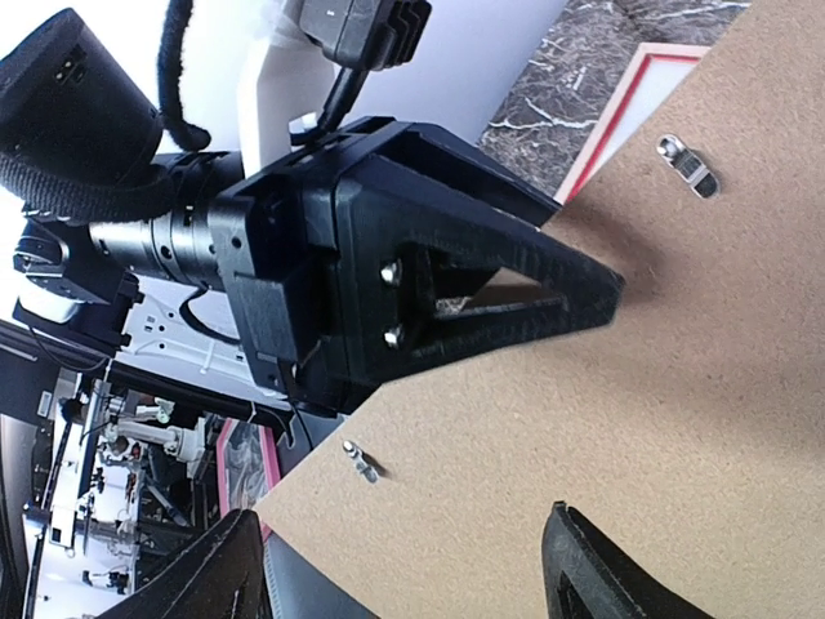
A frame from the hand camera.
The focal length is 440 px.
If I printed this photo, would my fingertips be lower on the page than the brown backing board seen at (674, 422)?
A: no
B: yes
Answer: B: yes
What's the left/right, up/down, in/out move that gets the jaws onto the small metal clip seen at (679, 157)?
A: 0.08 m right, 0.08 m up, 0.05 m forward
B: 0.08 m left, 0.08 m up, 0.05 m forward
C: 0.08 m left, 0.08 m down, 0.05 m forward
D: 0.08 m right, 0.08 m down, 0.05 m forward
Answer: A: 0.08 m right, 0.08 m up, 0.05 m forward
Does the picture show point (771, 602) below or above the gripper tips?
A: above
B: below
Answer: B: below
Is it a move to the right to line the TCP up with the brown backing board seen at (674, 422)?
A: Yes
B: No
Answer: A: Yes
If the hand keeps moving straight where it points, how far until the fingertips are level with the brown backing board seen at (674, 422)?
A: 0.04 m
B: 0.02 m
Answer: A: 0.04 m
